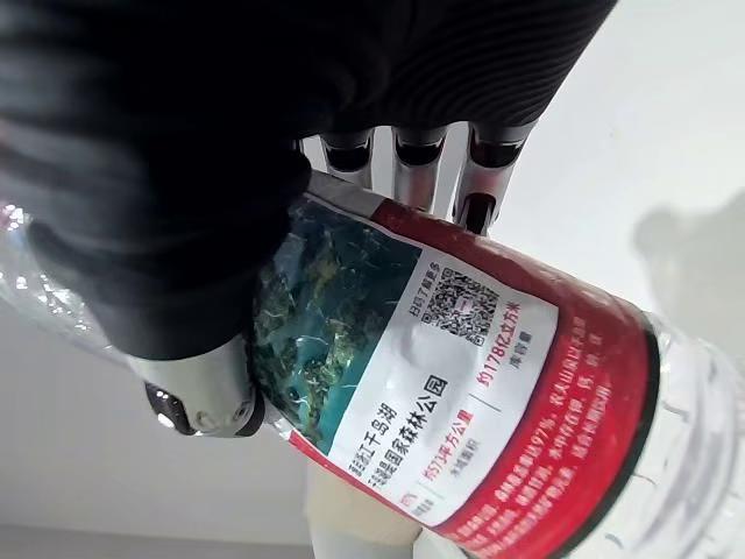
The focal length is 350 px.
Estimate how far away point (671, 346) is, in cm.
7.7
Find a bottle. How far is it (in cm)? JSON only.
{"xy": [497, 398], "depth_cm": 6.8}
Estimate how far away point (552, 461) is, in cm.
6.8
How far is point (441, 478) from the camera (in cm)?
7.1
